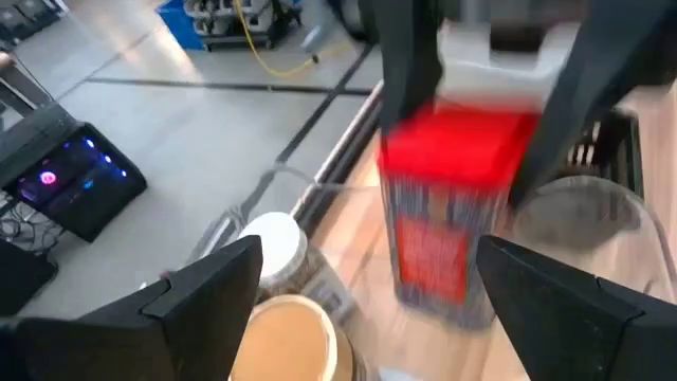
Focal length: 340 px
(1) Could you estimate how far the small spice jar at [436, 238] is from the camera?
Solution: 12.7 centimeters.
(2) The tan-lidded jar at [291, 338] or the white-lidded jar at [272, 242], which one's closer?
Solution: The tan-lidded jar.
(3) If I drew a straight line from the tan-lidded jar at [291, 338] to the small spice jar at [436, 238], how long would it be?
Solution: 9.2 centimeters.
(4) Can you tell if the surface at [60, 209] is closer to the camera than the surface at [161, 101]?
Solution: Yes.
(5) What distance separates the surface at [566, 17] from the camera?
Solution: 12.8 centimeters.
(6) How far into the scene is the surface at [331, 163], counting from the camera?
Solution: 38.3 centimeters.
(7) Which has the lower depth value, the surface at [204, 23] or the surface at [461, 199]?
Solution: The surface at [461, 199].
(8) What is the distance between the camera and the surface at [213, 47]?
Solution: 319.2 centimeters.
